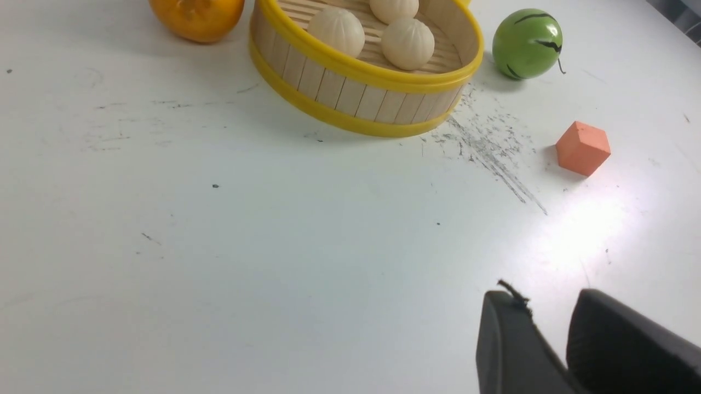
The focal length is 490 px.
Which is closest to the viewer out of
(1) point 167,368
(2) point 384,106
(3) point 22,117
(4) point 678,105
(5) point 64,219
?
(1) point 167,368

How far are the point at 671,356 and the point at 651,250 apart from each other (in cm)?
44.2

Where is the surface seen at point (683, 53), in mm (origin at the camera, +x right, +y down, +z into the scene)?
(541, -246, 813)

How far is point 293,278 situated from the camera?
33.4cm

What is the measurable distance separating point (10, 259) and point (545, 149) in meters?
0.47

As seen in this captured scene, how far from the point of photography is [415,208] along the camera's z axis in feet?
1.34

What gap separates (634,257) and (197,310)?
1.259 feet

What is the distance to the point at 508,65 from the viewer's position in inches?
22.09

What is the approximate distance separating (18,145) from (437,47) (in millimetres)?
393

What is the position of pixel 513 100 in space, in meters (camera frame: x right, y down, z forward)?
(0.181, -0.116, 0.562)

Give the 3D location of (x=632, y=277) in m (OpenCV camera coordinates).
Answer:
(0.246, 0.065, 0.438)

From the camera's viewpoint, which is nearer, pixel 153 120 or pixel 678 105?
pixel 153 120

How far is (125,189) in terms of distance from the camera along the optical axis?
1.117 ft

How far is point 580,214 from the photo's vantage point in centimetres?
47.1

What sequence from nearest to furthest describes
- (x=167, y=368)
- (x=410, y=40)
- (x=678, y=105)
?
(x=167, y=368), (x=410, y=40), (x=678, y=105)

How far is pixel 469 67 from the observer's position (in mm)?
451

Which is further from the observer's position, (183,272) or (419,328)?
(419,328)

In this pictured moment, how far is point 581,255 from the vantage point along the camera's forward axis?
0.44 meters

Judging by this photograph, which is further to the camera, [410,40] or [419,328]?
[410,40]

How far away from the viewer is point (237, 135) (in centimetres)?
40.3

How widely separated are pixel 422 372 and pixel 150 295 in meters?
0.18

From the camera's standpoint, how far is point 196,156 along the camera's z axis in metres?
0.38

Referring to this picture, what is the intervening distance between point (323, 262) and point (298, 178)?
0.08 meters
